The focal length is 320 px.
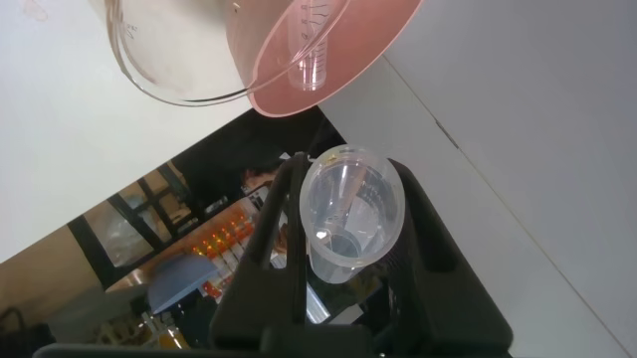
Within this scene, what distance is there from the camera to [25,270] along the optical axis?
64.13 inches

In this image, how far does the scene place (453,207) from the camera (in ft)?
1.590

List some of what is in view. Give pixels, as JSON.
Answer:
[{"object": "clear test tube", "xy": [350, 219]}]

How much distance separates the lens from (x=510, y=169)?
35.1 centimetres

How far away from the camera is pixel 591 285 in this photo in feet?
1.118

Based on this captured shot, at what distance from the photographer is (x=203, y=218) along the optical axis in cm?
93.1

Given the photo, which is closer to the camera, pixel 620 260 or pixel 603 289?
pixel 620 260

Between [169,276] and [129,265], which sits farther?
[169,276]

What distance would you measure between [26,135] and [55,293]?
2421 mm

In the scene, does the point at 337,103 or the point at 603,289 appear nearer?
the point at 603,289

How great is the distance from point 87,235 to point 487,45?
0.921 meters

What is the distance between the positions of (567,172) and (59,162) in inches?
17.06

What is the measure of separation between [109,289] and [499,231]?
83.6 cm

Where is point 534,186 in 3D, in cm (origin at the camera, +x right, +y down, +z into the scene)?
(22.8, 0.4, 33.4)

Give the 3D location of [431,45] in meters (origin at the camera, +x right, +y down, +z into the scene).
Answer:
(0.123, -0.146, 0.342)

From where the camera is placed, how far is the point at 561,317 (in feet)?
1.321

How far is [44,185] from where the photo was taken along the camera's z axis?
0.871 feet

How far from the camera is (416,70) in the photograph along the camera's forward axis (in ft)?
1.266
